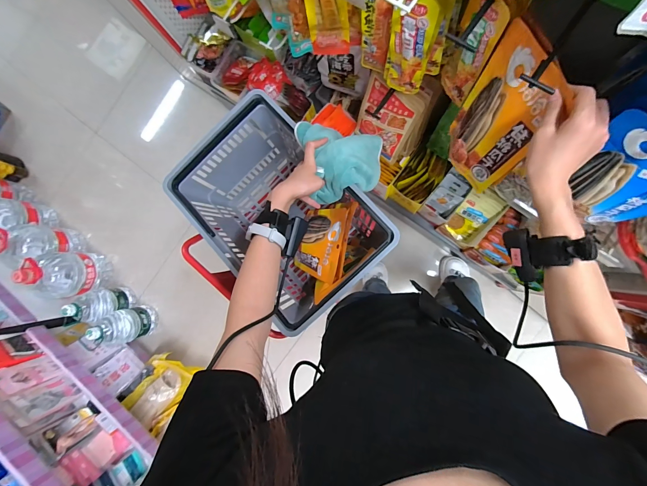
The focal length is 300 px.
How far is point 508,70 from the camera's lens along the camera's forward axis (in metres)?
0.423

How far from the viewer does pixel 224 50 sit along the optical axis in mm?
1225

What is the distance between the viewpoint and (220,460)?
0.821 ft

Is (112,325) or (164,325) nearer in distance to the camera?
(112,325)

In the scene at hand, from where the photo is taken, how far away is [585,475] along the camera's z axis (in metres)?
0.172

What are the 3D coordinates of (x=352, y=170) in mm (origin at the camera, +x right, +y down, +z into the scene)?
(55, -135, 556)

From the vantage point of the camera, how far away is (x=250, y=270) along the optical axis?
418 mm

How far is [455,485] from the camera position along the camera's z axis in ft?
0.572

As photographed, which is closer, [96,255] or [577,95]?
[577,95]

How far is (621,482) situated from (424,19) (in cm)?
54.3

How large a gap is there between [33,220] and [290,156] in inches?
71.59

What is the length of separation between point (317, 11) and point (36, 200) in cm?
228.8

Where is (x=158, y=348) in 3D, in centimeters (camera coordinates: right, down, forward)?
(-92.0, 58.8, 165.6)

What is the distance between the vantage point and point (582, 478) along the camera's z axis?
0.560 ft

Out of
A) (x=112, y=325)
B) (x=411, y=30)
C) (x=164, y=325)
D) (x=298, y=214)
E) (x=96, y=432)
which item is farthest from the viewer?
(x=164, y=325)

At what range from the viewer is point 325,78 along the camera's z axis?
0.969 m

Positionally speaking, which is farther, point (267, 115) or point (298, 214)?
point (298, 214)

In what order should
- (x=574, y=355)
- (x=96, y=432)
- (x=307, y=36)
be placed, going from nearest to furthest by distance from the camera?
1. (x=574, y=355)
2. (x=307, y=36)
3. (x=96, y=432)

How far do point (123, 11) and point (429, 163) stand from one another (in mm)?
1501

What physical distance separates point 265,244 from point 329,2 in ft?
1.516

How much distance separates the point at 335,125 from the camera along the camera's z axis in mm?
983

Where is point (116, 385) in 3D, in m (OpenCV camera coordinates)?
(-0.965, 0.666, 1.388)

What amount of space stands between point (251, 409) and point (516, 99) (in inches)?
20.02
